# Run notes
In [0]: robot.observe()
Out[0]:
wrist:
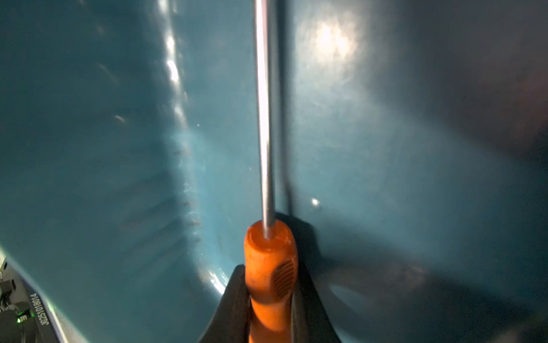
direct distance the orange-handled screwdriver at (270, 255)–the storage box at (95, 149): 7cm
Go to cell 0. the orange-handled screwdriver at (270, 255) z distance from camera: 7cm
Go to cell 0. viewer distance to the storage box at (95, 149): 7cm
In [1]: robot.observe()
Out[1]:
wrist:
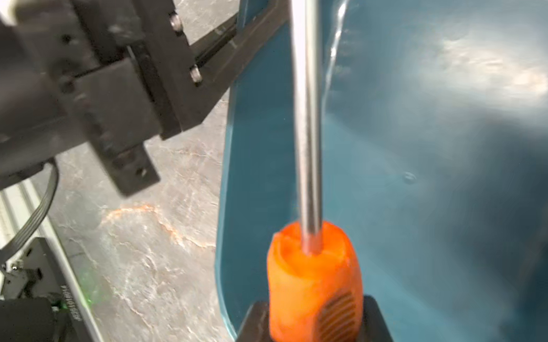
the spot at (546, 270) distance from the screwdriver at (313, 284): 14cm
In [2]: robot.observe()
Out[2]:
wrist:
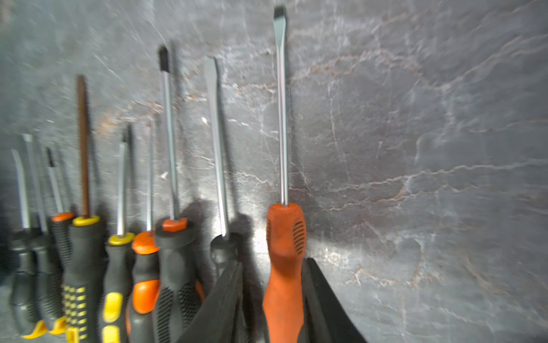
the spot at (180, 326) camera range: 12cm
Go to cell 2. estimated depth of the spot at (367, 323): 12cm
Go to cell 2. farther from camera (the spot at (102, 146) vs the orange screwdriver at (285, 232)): the spot at (102, 146)
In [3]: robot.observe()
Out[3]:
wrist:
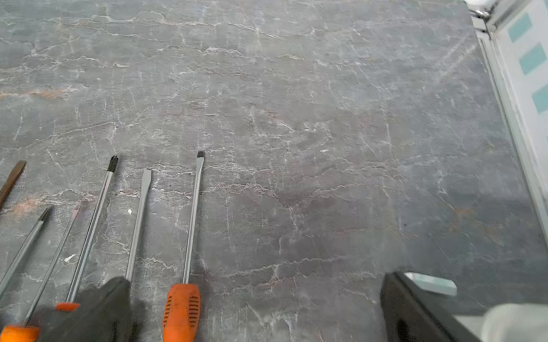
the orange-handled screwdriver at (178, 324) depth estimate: 16cm
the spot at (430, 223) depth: 24cm
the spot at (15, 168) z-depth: 19cm
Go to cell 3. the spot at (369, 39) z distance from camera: 33cm
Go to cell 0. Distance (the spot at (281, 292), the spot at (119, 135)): 8cm
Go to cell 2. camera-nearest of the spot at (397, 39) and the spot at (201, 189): the spot at (397, 39)
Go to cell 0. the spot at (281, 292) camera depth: 7cm
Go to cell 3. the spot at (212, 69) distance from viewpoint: 27cm
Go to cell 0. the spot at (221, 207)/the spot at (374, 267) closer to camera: the spot at (374, 267)
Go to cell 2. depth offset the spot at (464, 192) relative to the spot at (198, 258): -4cm
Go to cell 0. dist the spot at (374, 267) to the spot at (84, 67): 11cm
